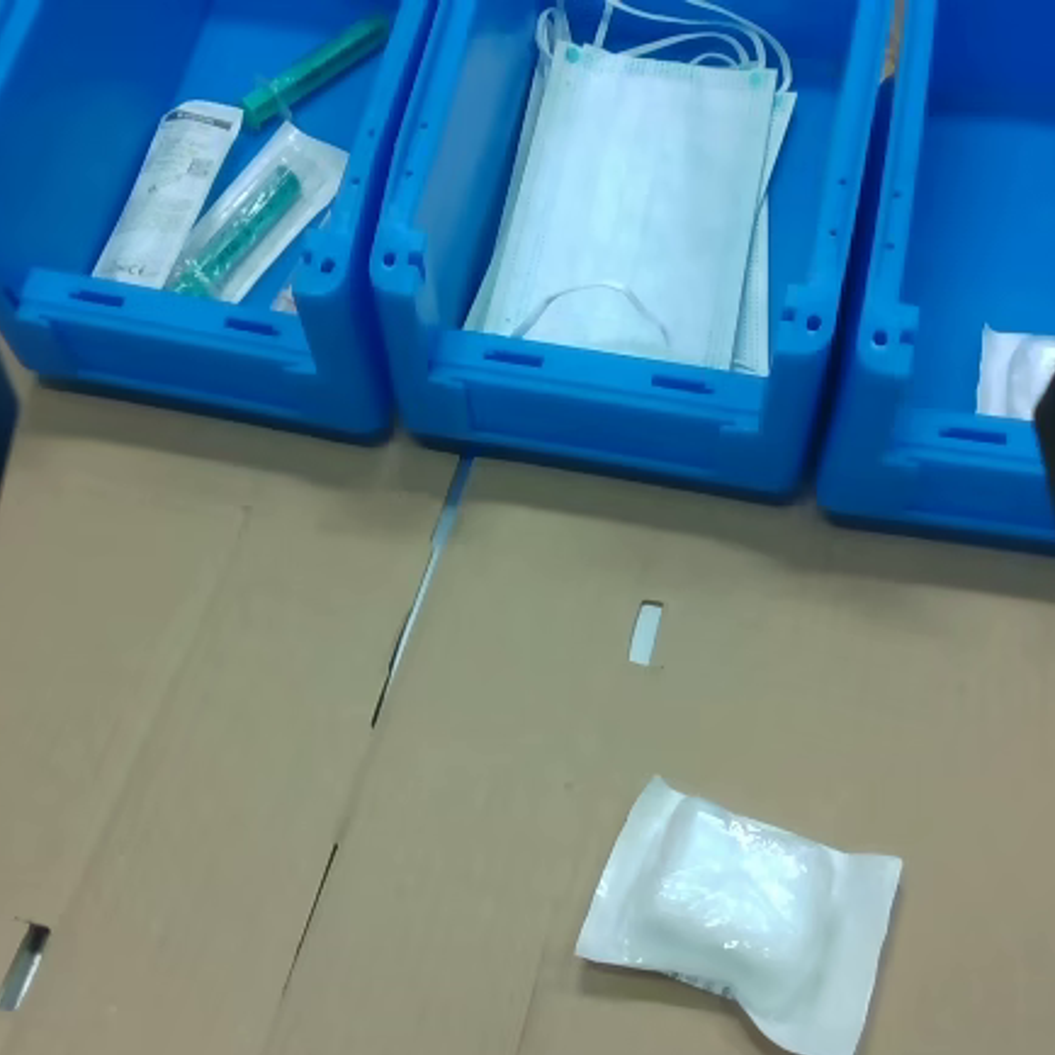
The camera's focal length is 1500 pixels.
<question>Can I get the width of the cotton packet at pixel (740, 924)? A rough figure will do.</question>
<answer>52 mm</answer>
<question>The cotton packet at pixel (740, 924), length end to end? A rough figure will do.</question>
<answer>85 mm</answer>
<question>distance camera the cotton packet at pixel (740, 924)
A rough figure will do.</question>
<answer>432 mm</answer>
